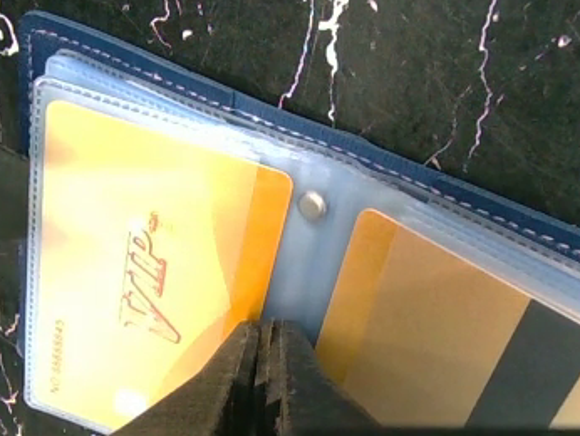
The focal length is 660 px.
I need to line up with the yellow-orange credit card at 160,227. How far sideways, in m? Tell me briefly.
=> Looks like 0.022 m to the left.
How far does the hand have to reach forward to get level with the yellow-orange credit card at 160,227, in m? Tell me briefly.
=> Close to 0.015 m.
